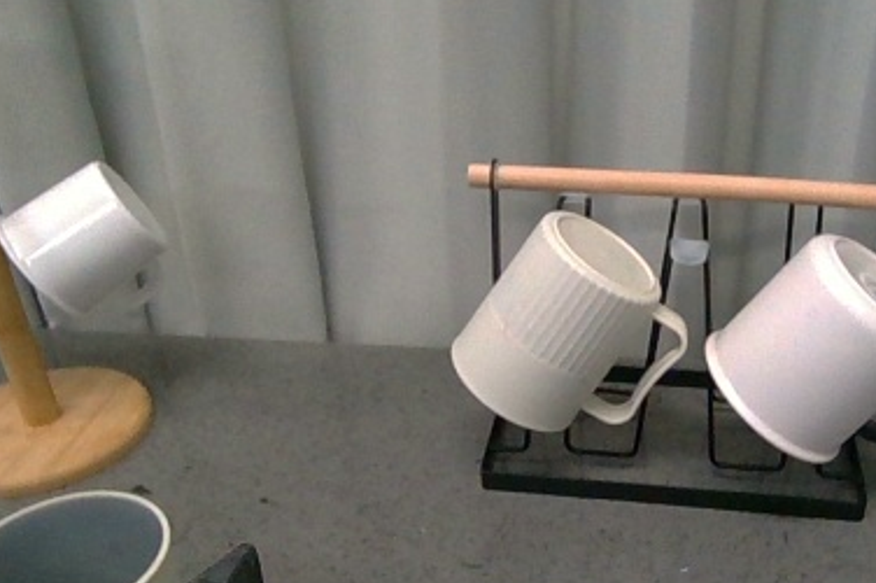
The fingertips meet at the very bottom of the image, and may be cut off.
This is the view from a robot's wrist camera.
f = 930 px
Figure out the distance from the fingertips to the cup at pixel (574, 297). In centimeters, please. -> 37.2 centimetres
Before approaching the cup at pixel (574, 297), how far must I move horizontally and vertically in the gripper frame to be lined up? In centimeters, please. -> right by 0.2 centimetres, down by 13.7 centimetres
